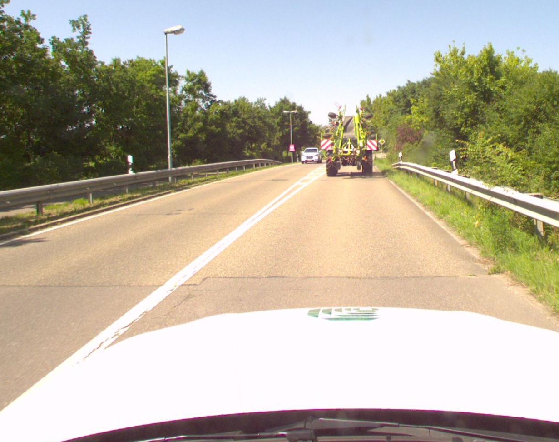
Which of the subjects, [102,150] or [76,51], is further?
[102,150]

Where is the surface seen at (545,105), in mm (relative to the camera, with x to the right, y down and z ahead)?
(6055, -2517, 9052)

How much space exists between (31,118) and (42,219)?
13.6 metres

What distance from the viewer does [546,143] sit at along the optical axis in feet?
27.5

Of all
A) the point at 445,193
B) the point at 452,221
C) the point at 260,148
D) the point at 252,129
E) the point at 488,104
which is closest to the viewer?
the point at 452,221

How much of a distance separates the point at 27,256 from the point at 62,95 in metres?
14.0

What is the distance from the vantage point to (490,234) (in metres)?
5.55

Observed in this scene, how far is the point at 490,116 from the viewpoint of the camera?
461 inches

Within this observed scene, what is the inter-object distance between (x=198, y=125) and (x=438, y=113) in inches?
941

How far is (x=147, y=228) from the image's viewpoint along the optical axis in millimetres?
8417

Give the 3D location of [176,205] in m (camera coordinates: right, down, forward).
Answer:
(-2.47, -0.42, 11.49)

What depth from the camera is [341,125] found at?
67.0ft

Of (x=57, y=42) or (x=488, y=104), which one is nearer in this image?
(x=488, y=104)

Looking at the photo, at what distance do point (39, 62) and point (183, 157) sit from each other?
20.7 meters

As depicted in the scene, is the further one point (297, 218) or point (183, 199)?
point (183, 199)

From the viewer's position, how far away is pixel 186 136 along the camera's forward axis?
120ft

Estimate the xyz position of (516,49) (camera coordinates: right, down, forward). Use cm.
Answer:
(1153, -806, 1907)

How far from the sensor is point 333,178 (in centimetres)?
2044

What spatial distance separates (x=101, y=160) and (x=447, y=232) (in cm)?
2372

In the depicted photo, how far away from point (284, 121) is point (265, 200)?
59521 mm

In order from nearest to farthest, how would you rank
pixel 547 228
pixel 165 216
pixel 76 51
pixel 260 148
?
pixel 547 228
pixel 165 216
pixel 76 51
pixel 260 148

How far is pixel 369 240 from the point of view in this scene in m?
6.63

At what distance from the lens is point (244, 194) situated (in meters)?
14.0
